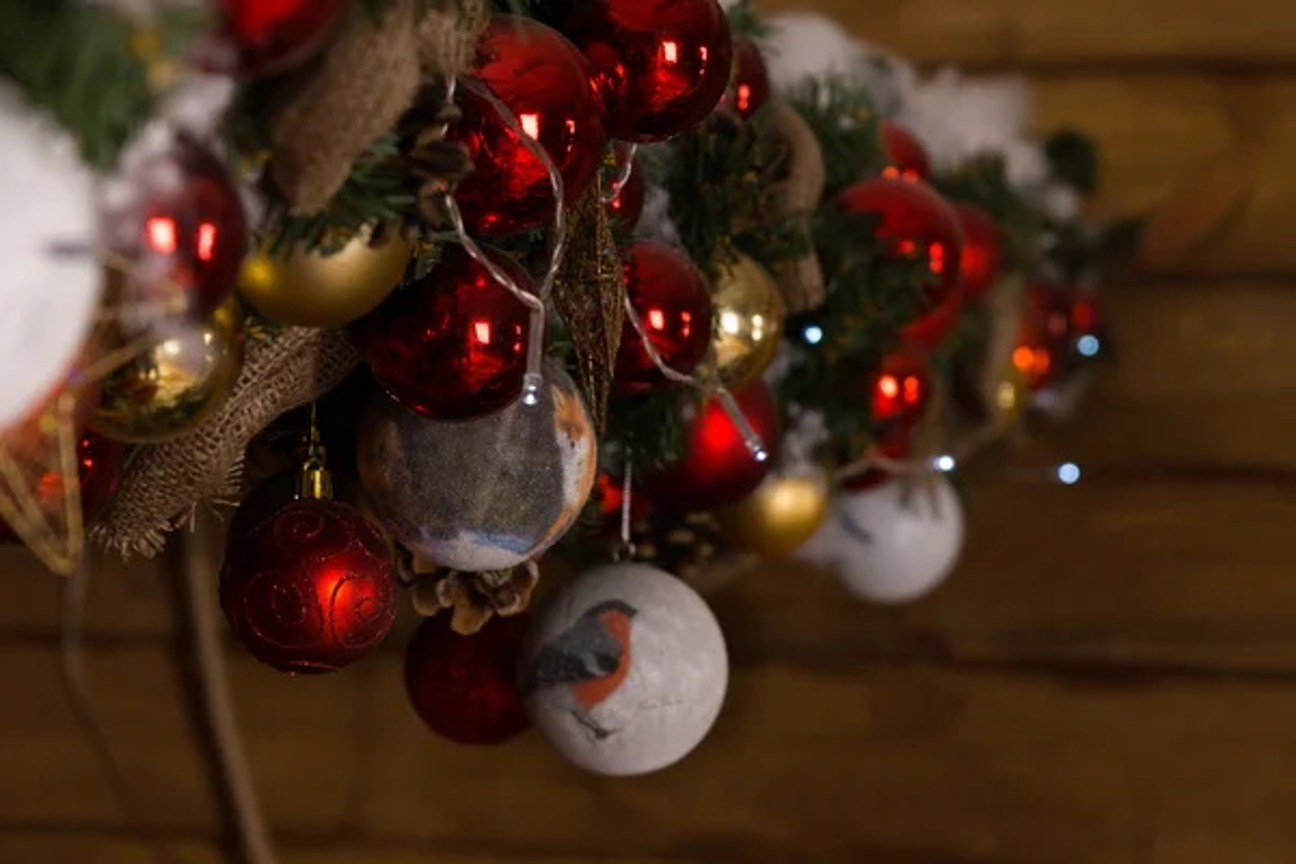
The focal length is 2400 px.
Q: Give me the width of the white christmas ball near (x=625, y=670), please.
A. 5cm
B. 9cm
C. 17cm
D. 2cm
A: B
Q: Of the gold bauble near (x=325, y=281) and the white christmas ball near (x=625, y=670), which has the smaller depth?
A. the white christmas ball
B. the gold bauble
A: B
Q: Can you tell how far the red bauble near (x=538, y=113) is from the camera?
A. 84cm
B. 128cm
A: A
